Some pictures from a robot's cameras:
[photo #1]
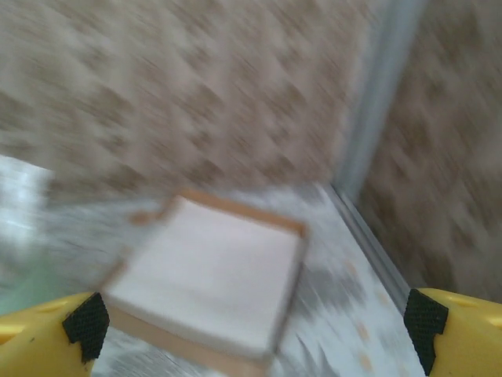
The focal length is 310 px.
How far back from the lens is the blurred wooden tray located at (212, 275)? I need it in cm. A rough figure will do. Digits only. 38
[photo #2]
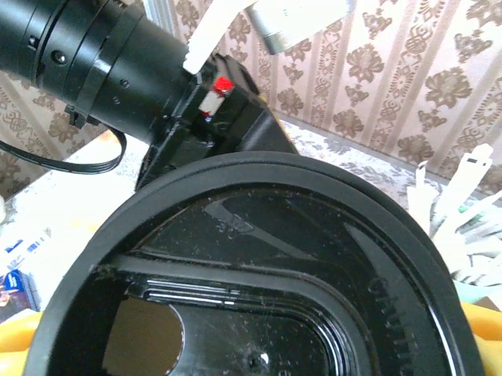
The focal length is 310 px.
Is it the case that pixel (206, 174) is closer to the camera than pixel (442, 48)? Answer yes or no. Yes
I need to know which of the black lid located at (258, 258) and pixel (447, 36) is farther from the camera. pixel (447, 36)
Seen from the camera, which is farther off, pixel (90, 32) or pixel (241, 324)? pixel (90, 32)
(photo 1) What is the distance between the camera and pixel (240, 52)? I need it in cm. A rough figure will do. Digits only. 46
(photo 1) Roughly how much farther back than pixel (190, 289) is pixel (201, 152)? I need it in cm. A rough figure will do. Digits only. 19
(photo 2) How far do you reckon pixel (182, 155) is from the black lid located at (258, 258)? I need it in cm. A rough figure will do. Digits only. 8
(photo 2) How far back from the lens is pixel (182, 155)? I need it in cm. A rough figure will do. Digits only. 14
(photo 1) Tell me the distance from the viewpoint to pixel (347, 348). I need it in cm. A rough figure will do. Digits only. 36
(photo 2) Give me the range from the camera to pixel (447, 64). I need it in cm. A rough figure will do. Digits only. 48
